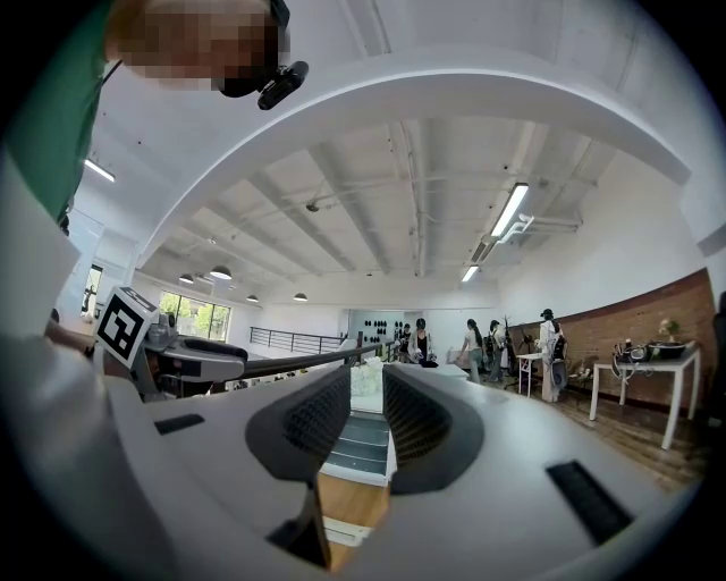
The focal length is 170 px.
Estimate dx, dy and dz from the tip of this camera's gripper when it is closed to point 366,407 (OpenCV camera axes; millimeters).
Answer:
(13, 285, 310)

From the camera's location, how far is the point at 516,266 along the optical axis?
416.7 cm

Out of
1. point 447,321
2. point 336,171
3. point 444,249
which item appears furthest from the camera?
point 447,321

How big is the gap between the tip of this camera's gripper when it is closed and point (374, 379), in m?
0.485

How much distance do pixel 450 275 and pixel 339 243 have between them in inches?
163.03

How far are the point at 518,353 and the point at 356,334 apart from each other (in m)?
5.388

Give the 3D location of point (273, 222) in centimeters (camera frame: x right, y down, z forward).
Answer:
(-246.4, -171.5, 418.7)

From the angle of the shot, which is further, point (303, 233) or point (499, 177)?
point (303, 233)

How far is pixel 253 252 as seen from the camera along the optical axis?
5.822 meters

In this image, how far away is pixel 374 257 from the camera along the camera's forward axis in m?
5.370

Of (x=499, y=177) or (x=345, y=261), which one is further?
(x=345, y=261)

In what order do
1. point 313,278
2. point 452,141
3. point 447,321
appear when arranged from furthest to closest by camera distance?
point 313,278 → point 447,321 → point 452,141

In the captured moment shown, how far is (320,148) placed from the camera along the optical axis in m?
2.111

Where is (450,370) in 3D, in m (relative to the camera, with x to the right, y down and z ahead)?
(1.215, 1.192, 2.128)

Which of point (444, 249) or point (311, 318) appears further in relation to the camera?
point (311, 318)

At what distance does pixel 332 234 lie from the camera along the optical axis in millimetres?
4761

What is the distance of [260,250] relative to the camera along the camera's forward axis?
558.9cm

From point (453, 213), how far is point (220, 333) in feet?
30.654

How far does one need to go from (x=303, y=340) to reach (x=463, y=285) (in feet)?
21.038

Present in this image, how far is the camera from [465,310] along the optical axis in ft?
18.123

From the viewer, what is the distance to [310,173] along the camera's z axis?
104.14 inches

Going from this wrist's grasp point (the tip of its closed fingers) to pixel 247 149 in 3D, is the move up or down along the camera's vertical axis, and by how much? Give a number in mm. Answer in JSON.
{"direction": "up", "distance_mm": 923}

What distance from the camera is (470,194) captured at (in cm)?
256.9

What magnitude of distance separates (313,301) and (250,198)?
14.646ft

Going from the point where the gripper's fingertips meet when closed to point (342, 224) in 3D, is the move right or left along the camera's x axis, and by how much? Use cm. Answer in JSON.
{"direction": "left", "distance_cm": 57.3}

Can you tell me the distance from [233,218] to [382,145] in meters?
4.226

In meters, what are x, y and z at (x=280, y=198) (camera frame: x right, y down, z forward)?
(-1.843, -1.935, 3.306)
